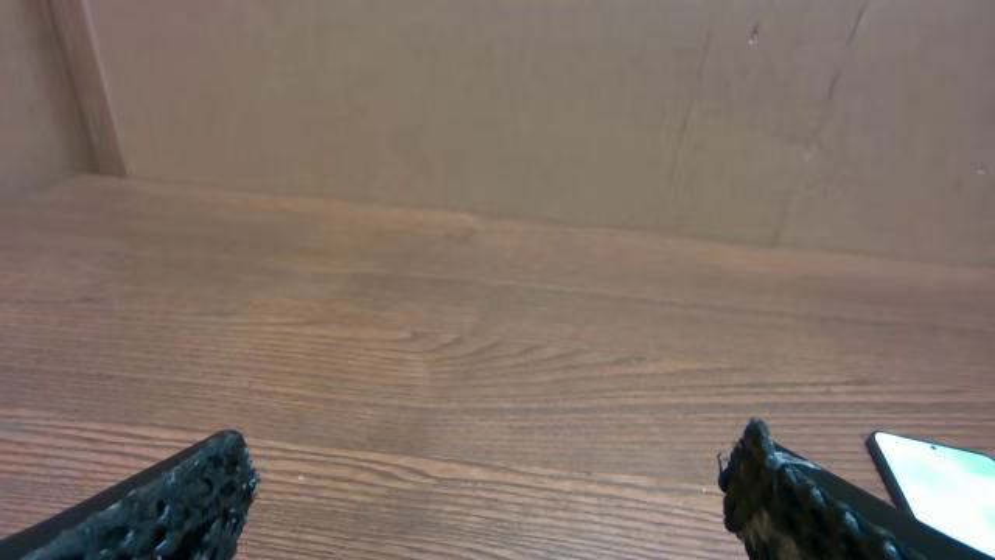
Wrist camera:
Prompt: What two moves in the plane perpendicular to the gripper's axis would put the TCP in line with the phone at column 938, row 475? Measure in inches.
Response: You'd move 10.7 in right and 6.7 in down.

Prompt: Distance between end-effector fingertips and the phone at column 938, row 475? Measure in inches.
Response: The phone at column 938, row 475 is 14.0 in away.

